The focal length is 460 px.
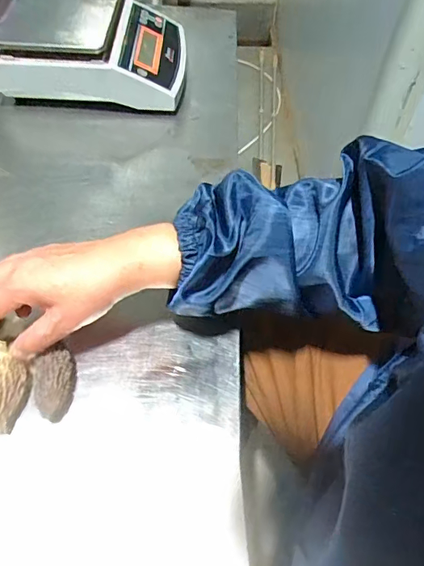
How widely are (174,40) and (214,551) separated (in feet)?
2.138

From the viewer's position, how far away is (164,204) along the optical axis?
0.536 metres

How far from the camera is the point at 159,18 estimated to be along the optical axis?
674mm

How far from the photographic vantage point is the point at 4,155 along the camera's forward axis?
56.8cm

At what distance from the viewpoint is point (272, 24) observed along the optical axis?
6.646ft

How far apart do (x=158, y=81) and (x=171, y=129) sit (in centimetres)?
6.4

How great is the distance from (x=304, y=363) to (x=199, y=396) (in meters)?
0.137

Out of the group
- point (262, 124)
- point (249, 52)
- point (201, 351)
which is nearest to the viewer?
point (201, 351)

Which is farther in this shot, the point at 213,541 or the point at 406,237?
the point at 213,541

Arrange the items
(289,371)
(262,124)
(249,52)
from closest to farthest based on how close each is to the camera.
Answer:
(289,371), (262,124), (249,52)

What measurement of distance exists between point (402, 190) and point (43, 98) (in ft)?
1.739

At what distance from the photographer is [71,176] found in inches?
21.22

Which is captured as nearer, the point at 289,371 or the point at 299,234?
the point at 299,234

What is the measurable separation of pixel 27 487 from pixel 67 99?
0.482 metres

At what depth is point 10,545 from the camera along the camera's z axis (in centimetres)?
39.6

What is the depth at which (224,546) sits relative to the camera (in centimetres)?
35.7

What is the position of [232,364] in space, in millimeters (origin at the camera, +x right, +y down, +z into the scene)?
(19, 75, 424)

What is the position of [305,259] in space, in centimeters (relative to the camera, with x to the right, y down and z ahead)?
(7.0, -1.7, 34.2)

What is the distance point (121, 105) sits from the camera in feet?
2.023

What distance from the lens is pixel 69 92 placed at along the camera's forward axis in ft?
1.988

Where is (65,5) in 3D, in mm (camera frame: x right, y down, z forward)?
(-205, -388, 628)

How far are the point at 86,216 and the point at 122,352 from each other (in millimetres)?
182

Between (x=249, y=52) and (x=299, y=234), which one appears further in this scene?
(x=249, y=52)
